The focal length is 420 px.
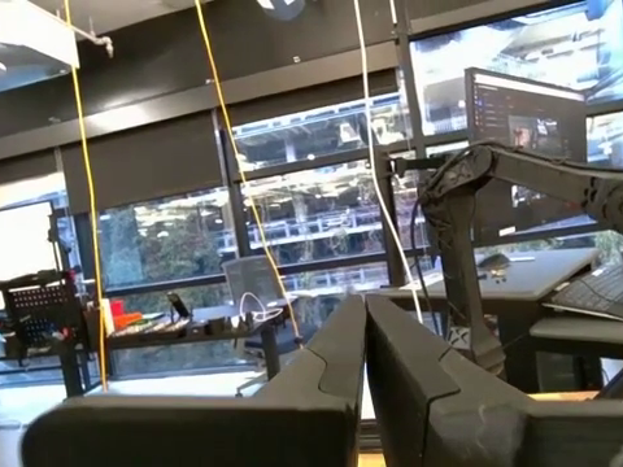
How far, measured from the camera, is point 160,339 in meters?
2.108

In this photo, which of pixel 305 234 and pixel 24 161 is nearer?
pixel 305 234

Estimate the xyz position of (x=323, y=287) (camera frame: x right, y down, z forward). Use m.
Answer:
(0.101, 0.435, 3.392)

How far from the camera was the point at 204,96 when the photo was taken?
11.102 ft

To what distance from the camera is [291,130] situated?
132.14 inches

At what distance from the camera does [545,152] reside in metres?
1.056

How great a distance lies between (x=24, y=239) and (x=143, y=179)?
41.22 inches

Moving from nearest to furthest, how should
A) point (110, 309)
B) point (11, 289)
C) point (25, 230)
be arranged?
point (11, 289)
point (110, 309)
point (25, 230)

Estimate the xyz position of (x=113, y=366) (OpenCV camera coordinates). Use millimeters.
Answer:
(-1746, 1175, 3717)

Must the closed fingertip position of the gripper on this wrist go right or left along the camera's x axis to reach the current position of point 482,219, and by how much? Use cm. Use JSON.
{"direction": "right", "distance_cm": 35.7}

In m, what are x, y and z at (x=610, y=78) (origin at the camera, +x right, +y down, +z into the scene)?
(2.173, -1.127, 2.975)

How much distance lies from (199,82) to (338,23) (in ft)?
3.883

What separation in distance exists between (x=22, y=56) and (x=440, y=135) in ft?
10.338

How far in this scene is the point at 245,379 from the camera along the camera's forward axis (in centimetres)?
341.0

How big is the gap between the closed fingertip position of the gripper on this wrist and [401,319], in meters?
0.023

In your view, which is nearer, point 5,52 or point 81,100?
point 5,52

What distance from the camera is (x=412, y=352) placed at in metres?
0.071

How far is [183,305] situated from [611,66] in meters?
3.388

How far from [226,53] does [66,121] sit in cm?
150.1

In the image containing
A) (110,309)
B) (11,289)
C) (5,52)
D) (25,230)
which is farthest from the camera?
(25,230)

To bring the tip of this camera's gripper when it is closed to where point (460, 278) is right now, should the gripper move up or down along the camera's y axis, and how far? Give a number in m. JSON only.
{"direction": "down", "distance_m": 0.047}

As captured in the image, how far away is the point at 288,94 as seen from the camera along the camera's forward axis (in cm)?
333.1

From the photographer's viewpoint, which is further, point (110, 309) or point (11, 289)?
point (110, 309)

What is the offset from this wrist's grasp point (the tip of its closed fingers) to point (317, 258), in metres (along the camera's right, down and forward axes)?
(0.036, 0.184, 3.287)

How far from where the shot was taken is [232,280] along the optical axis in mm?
3218

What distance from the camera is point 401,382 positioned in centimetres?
7.0

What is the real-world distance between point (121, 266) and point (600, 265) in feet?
11.573
